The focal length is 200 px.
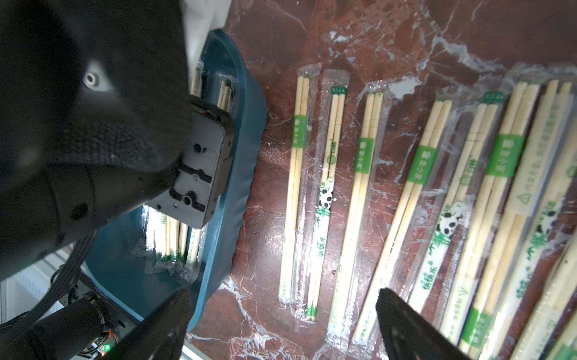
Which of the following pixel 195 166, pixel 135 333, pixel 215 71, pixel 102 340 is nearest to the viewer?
pixel 135 333

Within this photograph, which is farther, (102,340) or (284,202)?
(102,340)

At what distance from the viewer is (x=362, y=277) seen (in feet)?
0.591

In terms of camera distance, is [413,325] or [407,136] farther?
[407,136]

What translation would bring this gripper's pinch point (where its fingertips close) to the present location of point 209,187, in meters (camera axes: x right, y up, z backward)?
(-0.041, 0.047, -0.019)

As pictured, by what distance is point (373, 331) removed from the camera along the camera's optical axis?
18.0 cm

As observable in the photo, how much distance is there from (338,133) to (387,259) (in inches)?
4.20

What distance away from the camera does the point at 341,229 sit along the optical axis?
183 mm

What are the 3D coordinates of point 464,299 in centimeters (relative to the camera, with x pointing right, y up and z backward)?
(13.8, -8.4, -15.3)

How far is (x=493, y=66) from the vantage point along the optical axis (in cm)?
13.8

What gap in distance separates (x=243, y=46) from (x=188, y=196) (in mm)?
152

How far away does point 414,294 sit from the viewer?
16.5 cm

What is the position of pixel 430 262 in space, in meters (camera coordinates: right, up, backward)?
(0.116, -0.060, -0.158)

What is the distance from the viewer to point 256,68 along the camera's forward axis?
0.194 m

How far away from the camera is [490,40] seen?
0.137 meters

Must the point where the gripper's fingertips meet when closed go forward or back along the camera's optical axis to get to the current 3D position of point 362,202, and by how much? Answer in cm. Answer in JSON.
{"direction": "forward", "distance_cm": 7.5}

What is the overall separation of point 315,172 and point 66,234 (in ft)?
0.511

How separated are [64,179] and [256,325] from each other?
0.224 meters

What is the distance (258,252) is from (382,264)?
0.385ft

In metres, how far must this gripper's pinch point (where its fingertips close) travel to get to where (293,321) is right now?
0.142

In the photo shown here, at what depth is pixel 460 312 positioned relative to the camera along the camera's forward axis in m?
0.154

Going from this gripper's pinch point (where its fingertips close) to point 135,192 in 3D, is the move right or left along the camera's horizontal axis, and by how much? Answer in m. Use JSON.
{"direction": "left", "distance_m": 0.068}

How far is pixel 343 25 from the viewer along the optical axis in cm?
16.6

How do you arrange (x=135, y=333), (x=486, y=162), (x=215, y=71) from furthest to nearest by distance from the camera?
(x=215, y=71) → (x=486, y=162) → (x=135, y=333)

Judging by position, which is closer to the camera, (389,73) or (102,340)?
(389,73)

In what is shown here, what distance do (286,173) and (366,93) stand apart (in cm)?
9.3

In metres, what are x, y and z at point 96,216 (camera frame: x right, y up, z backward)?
(-0.072, -0.013, -0.079)
